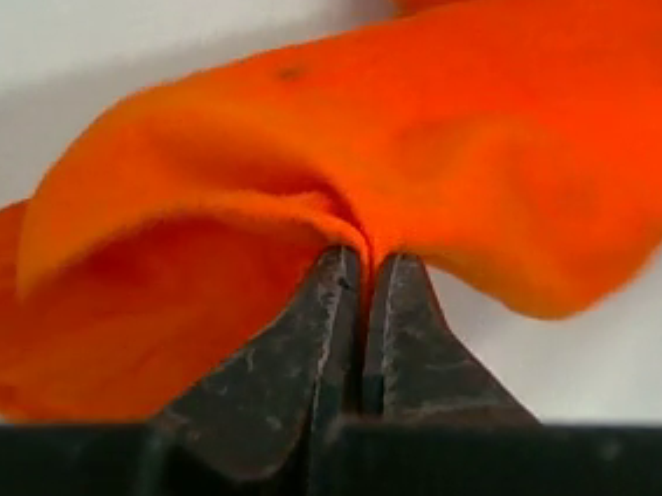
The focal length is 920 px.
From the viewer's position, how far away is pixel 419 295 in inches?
4.77

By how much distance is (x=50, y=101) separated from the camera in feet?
1.337

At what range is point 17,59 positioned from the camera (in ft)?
1.333

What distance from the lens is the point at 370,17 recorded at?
0.455 m

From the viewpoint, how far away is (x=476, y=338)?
44.6cm

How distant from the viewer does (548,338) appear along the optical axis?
1.498 ft

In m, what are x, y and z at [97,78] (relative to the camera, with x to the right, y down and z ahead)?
(-0.104, -0.076, 0.414)

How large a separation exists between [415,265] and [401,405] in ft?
0.170

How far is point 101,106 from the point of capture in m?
0.414

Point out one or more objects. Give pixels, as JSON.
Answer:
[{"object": "cloth", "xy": [473, 118]}]

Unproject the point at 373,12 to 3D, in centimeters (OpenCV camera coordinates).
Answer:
(2.2, -11.9, 45.5)

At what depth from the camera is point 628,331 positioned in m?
0.469
